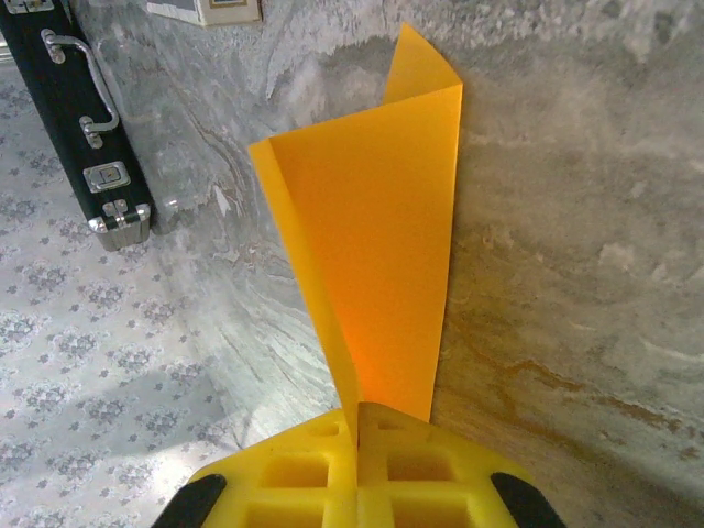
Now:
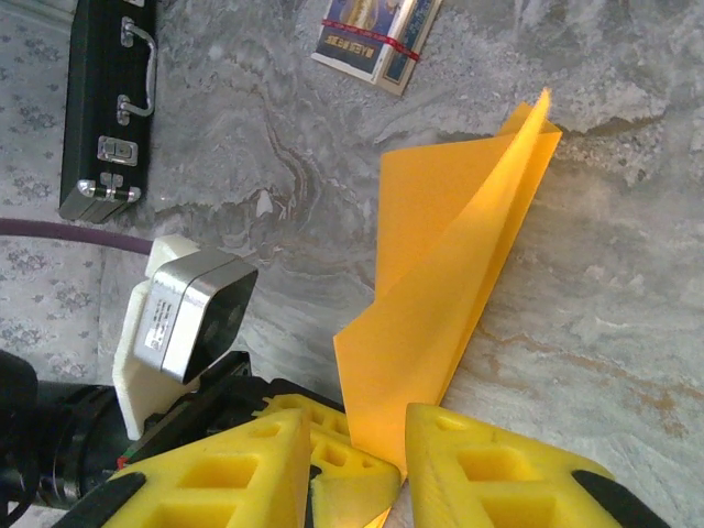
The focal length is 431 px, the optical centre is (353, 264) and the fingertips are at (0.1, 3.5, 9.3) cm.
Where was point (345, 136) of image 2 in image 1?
[241, 99]
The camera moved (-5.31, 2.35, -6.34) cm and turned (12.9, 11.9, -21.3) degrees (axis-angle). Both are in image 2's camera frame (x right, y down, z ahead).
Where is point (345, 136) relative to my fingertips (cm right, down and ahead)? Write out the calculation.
In image 1: (241, 99)
Lens distortion: small
Corrected for the turn = (241, 99) rotated by (-12.9, -11.9, 21.3) degrees = (204, 150)
Shift in x = 204 - 345 = -141 px
Pixels from centre = 204 - 353 = -149 px
Depth = (focal length * move right - pixels from centre * move ahead) / shift = (431 * (-5.31) - (-149) * (-6.34)) / (-141) = (-2288.61 - 944.66) / (-141) = -3233.27 / (-141) = 22.9 cm
Right of the camera = (x - centre x) * depth / focal length = (345 - 353) * 22.9 / 431 = -0.4 cm
Down from the camera = (y - centre y) * depth / focal length = (136 - 264) * 22.9 / 431 = -6.8 cm
Offset = (right, down, depth) - fingertips = (-0.4, -6.8, 22.9) - (0.1, 3.5, 9.3) = (-0.5, -10.3, 13.6) cm
Would closing now pinch that exact spot? no
